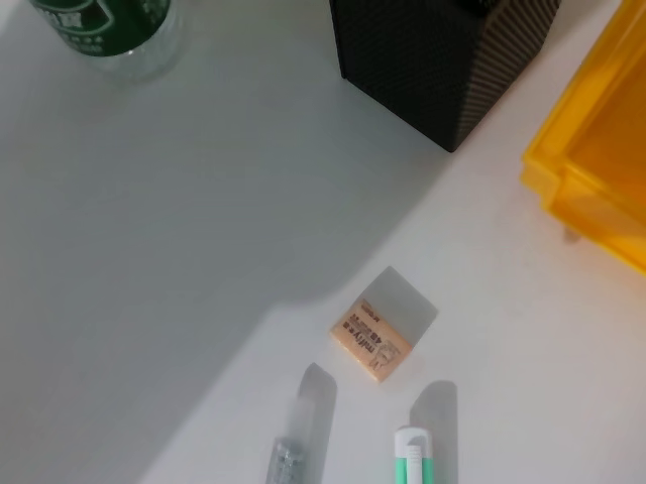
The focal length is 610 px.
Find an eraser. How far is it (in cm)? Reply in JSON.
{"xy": [361, 332], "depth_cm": 26.5}
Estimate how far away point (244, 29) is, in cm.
32.4
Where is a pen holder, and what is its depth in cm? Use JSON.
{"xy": [438, 61], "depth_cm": 23.1}
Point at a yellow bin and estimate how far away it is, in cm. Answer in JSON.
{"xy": [586, 156], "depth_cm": 28.6}
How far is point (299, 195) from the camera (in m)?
0.297
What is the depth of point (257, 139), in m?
0.307
